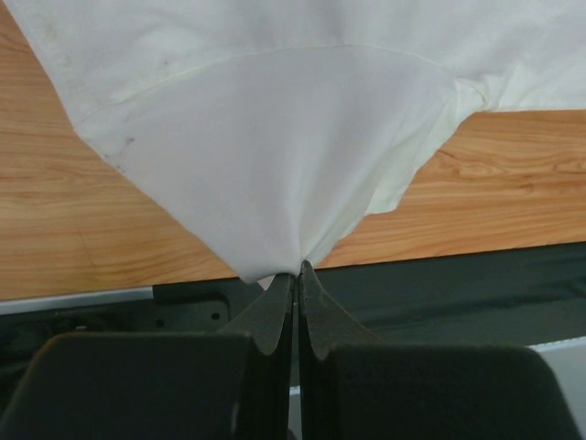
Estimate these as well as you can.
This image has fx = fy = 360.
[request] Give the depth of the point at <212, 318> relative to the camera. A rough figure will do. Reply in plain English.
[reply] 27 centimetres or so.
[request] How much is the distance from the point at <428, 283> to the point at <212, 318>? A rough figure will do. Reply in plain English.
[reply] It's about 18 centimetres.
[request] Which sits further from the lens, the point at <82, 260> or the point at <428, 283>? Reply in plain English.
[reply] The point at <428, 283> is deeper.
